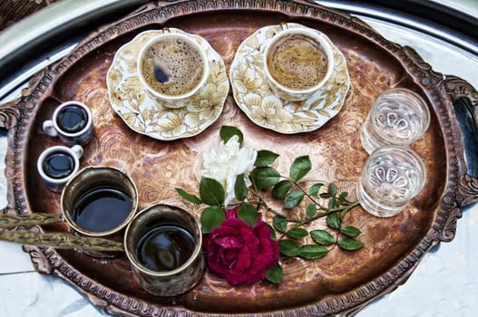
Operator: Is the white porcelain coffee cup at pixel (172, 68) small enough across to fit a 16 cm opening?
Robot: Yes.
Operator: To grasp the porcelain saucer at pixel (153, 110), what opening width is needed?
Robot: 11.3 cm.
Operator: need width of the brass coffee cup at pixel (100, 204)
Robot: 8.0 cm.
